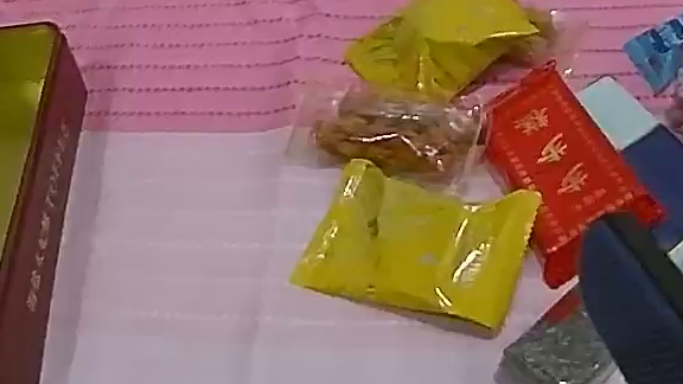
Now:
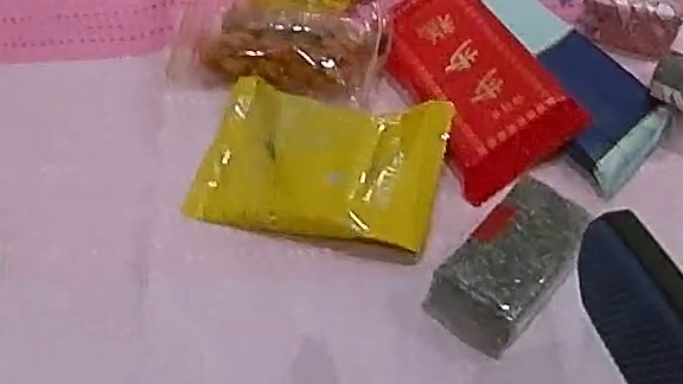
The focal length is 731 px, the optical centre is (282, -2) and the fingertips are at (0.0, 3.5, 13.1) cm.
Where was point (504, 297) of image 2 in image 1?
[563, 374]
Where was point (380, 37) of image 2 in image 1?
[480, 127]
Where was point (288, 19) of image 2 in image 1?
[398, 108]
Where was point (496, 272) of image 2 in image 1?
[559, 352]
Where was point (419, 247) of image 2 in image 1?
[496, 325]
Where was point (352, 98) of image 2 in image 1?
[451, 185]
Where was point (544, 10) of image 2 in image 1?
[635, 103]
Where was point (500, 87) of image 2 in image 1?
[585, 180]
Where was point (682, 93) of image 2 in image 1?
out of view
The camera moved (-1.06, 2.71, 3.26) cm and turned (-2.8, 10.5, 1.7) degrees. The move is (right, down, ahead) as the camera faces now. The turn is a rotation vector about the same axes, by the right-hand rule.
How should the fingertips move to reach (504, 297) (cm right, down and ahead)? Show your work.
Match in image 1: (563, 374)
Lens distortion: too large to triangulate
Estimated depth ~ 23.0 cm
Right of the camera ~ 7.7 cm
Down from the camera ~ 10.4 cm
Offset = (right, down, depth) - fingertips = (7.7, 10.4, 23.0) - (0.0, 3.5, 13.1) = (7.7, 6.9, 9.9) cm
If I closed now, would that point be between the fingertips? no
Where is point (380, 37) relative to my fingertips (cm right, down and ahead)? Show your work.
Match in image 1: (480, 127)
Lens distortion: too large to triangulate
Estimated depth ~ 33.8 cm
Right of the camera = (x - centre x) * depth / focal length = (380 - 282) * 33.8 / 731 = 4.5 cm
Down from the camera = (y - centre y) * depth / focal length = (37 - (-2)) * 33.8 / 731 = 1.8 cm
Offset = (right, down, depth) - fingertips = (4.5, 1.8, 33.8) - (0.0, 3.5, 13.1) = (4.5, -1.7, 20.7) cm
If I closed now, would that point be between the fingertips? no
